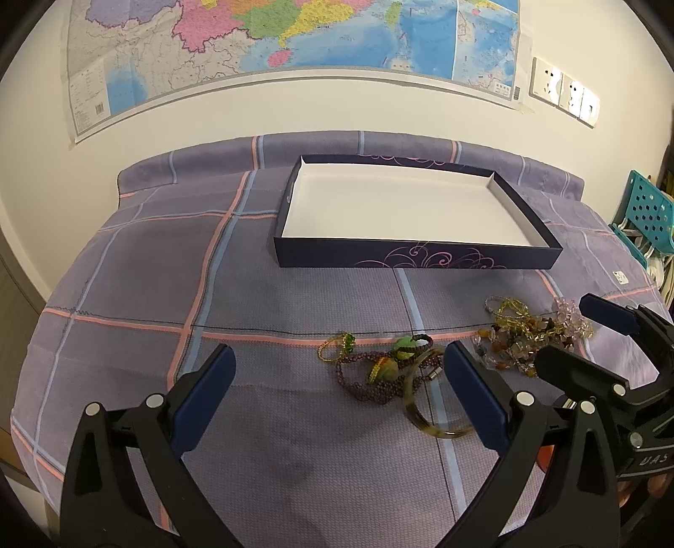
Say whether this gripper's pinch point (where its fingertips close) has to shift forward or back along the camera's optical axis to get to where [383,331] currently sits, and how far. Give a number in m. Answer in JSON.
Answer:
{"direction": "forward", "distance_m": 0.046}

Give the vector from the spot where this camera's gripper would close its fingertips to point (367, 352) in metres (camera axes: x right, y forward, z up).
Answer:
(0.020, 0.033, -0.018)

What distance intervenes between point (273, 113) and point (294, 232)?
247 mm

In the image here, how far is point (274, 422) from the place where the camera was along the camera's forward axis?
0.128 m

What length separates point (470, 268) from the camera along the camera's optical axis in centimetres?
21.7

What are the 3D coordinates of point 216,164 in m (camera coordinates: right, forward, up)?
(-0.205, 0.375, 0.181)

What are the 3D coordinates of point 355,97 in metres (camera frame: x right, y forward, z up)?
(0.027, 0.342, 0.276)

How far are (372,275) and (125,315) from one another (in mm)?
224

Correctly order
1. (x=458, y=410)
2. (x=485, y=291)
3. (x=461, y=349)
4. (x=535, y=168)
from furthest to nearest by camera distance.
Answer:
(x=535, y=168), (x=485, y=291), (x=458, y=410), (x=461, y=349)

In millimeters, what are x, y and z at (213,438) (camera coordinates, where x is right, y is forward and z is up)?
(-73, 116, -97)

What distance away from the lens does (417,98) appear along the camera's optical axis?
34.1cm

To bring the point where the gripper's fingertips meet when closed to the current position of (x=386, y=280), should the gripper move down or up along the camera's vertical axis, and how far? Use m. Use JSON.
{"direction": "up", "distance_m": 0.028}

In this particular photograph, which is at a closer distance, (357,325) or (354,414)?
(354,414)

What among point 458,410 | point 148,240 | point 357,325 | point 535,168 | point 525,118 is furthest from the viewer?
point 535,168

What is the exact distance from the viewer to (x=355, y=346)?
16.8cm

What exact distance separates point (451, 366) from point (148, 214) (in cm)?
37.2

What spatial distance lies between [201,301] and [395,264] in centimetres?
16.5

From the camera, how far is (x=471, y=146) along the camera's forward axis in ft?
1.260

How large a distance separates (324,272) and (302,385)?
0.097m

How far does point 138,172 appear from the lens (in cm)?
35.9

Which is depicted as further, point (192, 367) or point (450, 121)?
point (450, 121)

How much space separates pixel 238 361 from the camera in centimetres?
15.4

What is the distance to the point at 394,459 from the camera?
0.114 metres

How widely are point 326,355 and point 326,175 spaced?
9.83 inches

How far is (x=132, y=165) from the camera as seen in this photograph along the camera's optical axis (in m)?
0.355

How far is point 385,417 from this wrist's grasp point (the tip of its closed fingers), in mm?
57

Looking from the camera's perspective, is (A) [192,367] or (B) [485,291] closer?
(A) [192,367]
